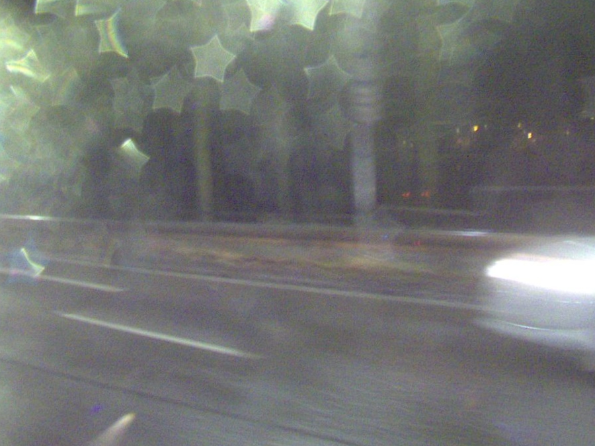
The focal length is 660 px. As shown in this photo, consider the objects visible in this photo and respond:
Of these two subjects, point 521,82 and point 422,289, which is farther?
point 521,82

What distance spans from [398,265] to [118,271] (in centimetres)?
489

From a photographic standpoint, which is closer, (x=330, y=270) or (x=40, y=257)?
(x=330, y=270)

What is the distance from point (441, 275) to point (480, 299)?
2.71 ft

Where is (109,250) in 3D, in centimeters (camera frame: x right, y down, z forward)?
(-382, 56, 1317)

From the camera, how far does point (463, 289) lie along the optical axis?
28.6 ft

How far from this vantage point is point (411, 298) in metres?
8.89

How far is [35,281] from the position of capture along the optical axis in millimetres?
10041

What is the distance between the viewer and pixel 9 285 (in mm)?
9602

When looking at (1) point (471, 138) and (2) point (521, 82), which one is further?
(2) point (521, 82)

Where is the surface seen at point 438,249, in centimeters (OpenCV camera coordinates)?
(183, 33, 941)

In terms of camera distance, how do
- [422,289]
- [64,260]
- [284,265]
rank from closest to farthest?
[422,289] < [284,265] < [64,260]

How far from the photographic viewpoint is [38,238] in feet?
51.0

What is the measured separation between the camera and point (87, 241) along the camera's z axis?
1431 cm

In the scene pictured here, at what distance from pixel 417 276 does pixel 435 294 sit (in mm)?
475

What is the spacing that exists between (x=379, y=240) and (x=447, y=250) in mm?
877

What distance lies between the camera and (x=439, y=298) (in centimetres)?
880

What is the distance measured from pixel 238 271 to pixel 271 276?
0.67m

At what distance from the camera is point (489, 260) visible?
10.8 m

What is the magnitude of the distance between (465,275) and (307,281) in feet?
6.92

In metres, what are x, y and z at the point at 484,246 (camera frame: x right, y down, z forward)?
(2.32, 0.28, 9.08)

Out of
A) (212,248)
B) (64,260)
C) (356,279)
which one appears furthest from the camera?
(64,260)

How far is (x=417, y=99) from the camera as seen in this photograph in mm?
17870
